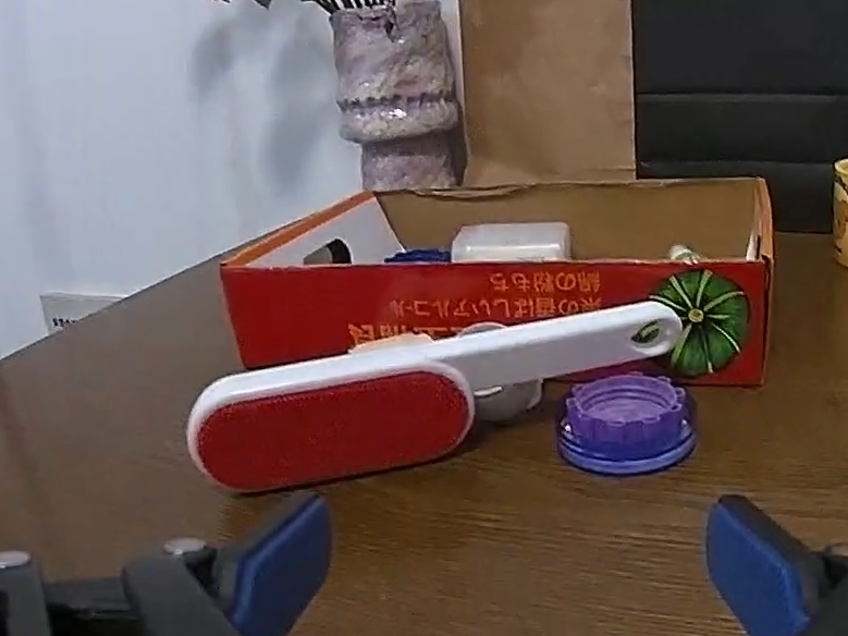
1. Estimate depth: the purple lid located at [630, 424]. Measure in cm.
Roughly 34.9 cm.
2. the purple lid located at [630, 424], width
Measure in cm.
Roughly 6.1 cm.
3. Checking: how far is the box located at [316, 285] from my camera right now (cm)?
Roughly 46.7 cm.
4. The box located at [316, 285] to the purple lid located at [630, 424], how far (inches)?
Roughly 8.5 in.
